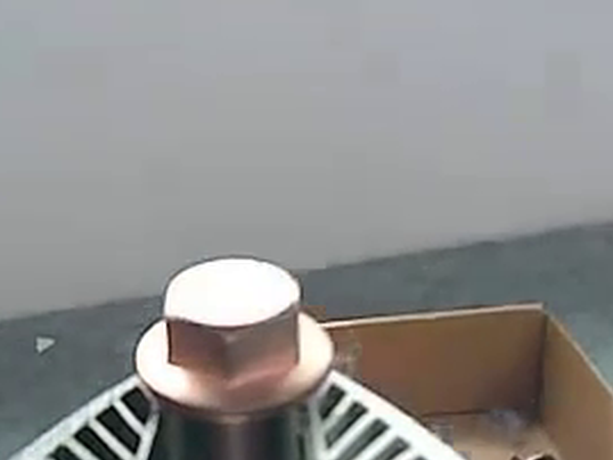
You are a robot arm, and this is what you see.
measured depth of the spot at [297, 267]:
0.573 metres
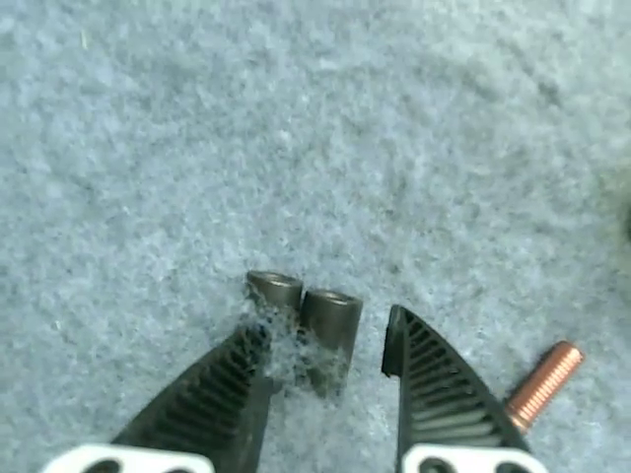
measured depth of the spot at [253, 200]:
0.143 metres
